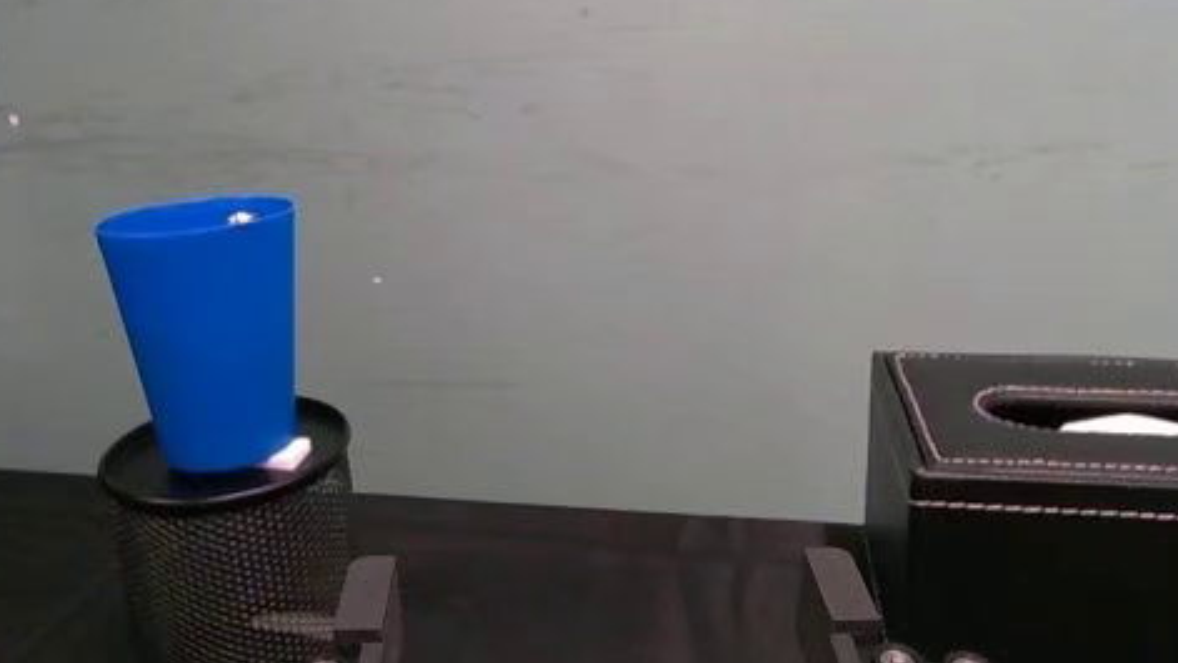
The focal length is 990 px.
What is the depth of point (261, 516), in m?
0.304
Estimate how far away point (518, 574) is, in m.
0.433
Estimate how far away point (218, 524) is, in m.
0.301
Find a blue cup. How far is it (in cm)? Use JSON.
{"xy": [203, 268], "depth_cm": 29.1}
